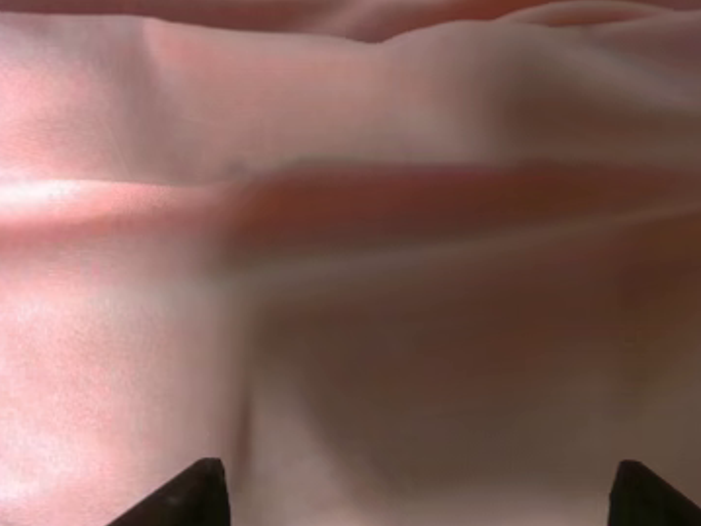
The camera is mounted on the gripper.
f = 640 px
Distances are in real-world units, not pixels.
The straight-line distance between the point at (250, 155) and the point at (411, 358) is 4.3 centimetres.
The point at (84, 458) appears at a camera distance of 11.4 centimetres.
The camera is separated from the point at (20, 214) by 11.1 centimetres.
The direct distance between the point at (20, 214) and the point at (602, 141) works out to 9.8 centimetres.
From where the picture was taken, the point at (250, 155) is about 10.7 centimetres away.
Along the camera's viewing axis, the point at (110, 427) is 11.3 centimetres out.
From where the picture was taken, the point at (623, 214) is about 10.5 centimetres away.
